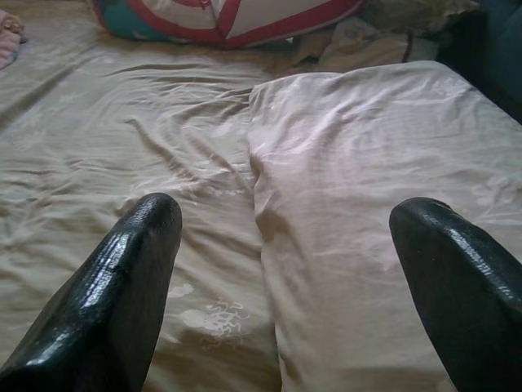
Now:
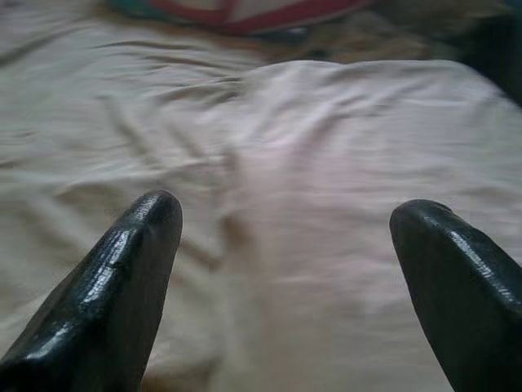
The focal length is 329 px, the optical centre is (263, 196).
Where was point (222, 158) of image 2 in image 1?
[244, 165]
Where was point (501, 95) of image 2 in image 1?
[474, 89]
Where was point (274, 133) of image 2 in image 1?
[291, 142]
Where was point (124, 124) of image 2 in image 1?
[154, 144]
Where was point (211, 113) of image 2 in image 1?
[226, 125]
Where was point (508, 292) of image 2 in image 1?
on the gripper
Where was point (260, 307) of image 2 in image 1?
[305, 276]
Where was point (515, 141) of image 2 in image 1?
[487, 130]
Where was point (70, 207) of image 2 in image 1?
hidden
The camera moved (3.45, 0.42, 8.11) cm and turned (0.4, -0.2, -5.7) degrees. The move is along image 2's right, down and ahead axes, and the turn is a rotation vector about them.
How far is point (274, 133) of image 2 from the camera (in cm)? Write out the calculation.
In image 1: (291, 142)
Lens distortion: small
Corrected for the turn = (291, 142) rotated by (-0.4, 0.2, 5.7) degrees = (297, 147)
Disparity in x = 297 − 274 = 23 px
Pixels from centre = 297 − 263 = 34 px
Depth = (focal length × move right − pixels from centre × move ahead) / disparity = (329 × 3.45 − 34 × 8.11) / 23 = (1135.05 − 275.74) / 23 = 859.31 / 23 = 37.4 cm
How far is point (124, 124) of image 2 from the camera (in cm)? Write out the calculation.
In image 1: (154, 144)
Lens distortion: small
Corrected for the turn = (154, 144) rotated by (-0.4, 0.2, 5.7) degrees = (161, 136)
Disparity in x = 161 − 124 = 37 px
Pixels from centre = 161 − 263 = -102 px
Depth = (focal length × move right − pixels from centre × move ahead) / disparity = (329 × 3.45 − (-102) × 8.11) / 37 = (1135.05 − (-827.22)) / 37 = 1962.27 / 37 = 53.0 cm
